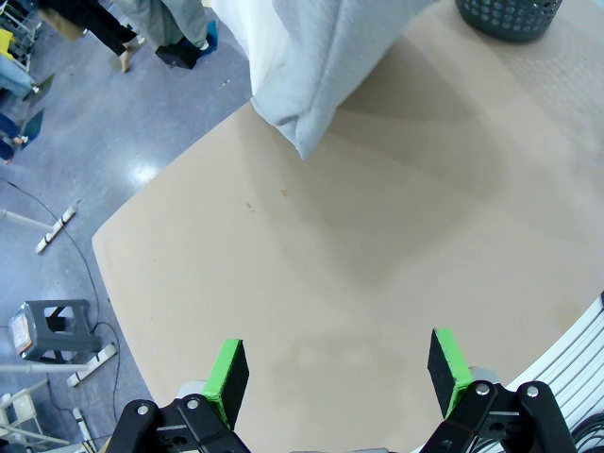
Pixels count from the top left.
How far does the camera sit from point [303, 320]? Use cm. 44.4 cm
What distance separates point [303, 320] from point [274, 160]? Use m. 0.240 m
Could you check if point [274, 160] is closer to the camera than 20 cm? no
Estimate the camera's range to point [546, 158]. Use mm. 397 mm
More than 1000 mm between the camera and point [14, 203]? yes
